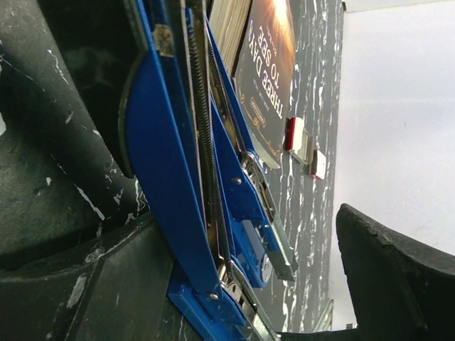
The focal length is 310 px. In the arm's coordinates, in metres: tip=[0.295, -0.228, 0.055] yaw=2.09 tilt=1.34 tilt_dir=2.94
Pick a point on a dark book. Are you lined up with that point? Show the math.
Dark book: pixel (263, 74)
Spot straight below the gripper: (181, 204)
Offset right in the image ≈ 0.090 m
Offset up in the image ≈ 0.088 m
Image right, in the arm's axes = (cos(yaw), sin(yaw)) = (cos(2.09), sin(2.09)) = (-0.496, 0.868)
Image up, in the arm's axes = (-sin(yaw), cos(yaw)) = (-0.868, -0.496)
Move = offset right · image right + offset up · image up = 0.090 · (-0.496, 0.868) + 0.088 · (-0.868, -0.496) = (-0.121, 0.034) m
New position = tip + move = (0.295, -0.228) + (-0.121, 0.034) = (0.174, -0.194) m
Length of the move = √((-0.121)² + 0.034²) = 0.126 m
Lined up (within 0.02 m)? 0.126 ≥ 0.02, so no
